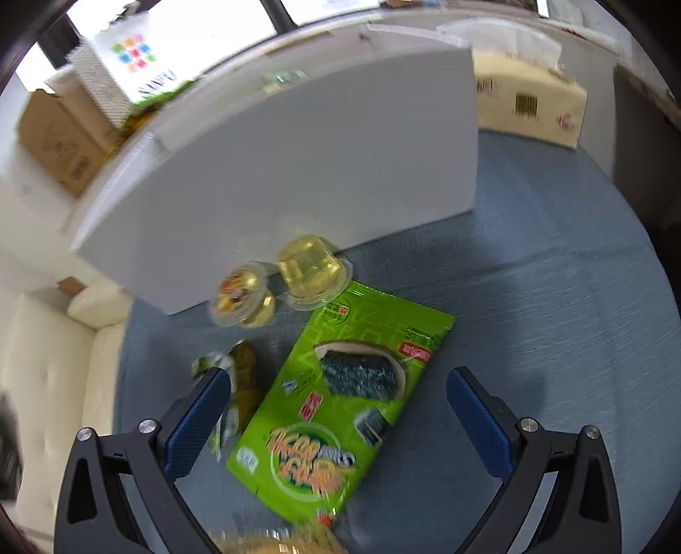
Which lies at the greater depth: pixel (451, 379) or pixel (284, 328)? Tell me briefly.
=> I'd go with pixel (284, 328).
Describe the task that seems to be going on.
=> The gripper seems to be reaching to pick up a snack packet from the table.
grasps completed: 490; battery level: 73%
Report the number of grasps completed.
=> 490 grasps
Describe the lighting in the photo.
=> Bright light comes from the windows at the top, while the tabletop is more dimly lit.
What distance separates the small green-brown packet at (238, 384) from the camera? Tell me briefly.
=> Looks like 13.5 cm.
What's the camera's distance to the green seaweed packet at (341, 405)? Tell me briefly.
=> 12.4 cm, roughly.
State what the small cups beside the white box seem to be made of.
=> They seem to be made of clear plastic.
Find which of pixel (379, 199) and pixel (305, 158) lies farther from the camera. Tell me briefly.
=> Pixel (379, 199) is further away.
